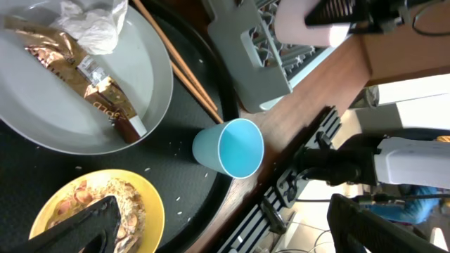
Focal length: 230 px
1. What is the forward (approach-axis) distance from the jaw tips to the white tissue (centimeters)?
Approx. 20.2 centimetres.
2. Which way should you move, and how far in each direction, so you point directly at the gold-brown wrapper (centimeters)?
Just 16.0 centimetres to the left and 2.2 centimetres up.
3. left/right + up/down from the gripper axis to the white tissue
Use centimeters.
14.4 centimetres to the left and 7.1 centimetres up in the tool frame.
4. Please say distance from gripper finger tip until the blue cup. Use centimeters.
I'd put it at 24.5 centimetres.
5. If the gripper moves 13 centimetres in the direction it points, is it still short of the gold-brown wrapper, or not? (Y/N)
Y
